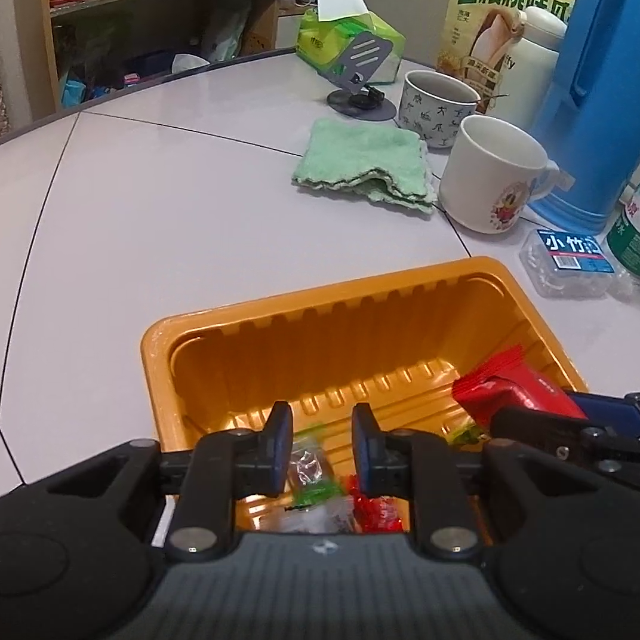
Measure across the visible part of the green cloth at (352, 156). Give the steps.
True span ≈ 12.3 cm
Opposite edges: (306, 146), (432, 175)
Span in the image = √((432 - 306)² + (175 - 146)²) = 129 px
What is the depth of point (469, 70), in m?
0.523
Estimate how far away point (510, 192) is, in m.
0.340
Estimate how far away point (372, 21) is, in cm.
49.9
